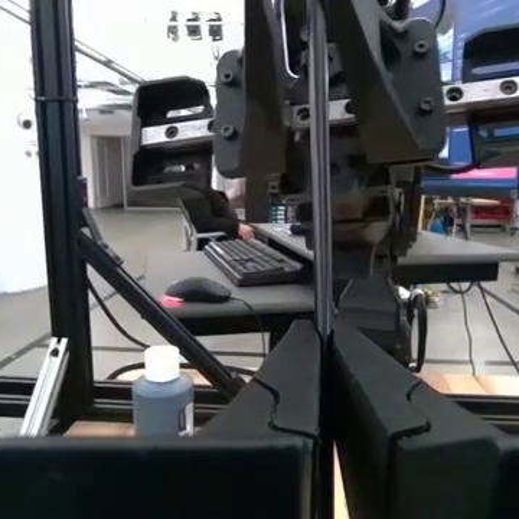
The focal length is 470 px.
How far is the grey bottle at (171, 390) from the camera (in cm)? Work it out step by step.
Physical size ≈ 4.6 cm
Endpoints: (133, 391), (192, 390)
Size in pixels = √((192 - 133)² + (391 - 390)²) = 59 px
Depth = focal length · physical size / size in pixels = 470 · 4.6 / 59 = 36.6 cm
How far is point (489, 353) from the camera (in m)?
3.028
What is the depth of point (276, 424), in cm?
6.1
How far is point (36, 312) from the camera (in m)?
3.607
